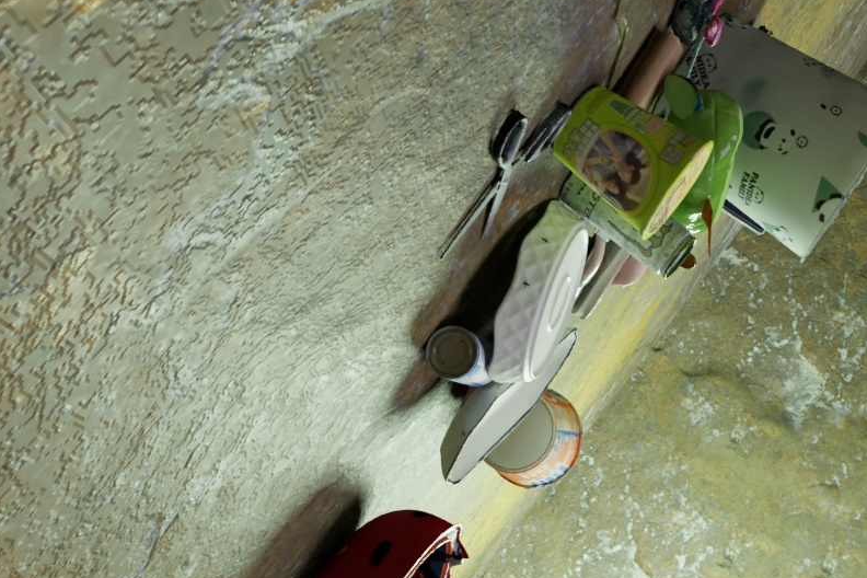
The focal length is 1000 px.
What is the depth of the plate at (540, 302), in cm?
107.2
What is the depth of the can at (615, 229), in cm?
107.0
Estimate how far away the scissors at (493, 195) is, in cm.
85.9
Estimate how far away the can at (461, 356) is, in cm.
104.3
